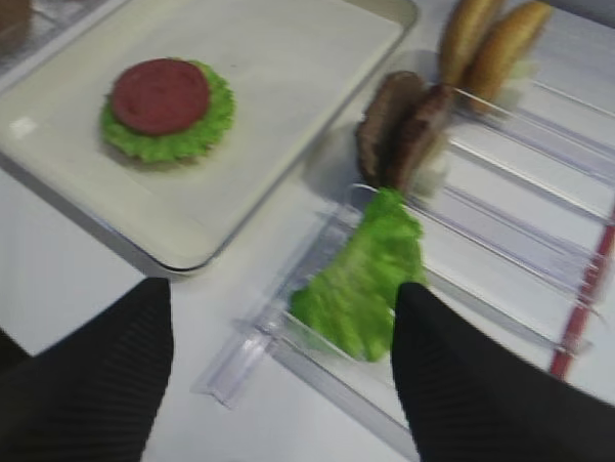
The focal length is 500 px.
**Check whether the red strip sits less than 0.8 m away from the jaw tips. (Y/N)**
Y

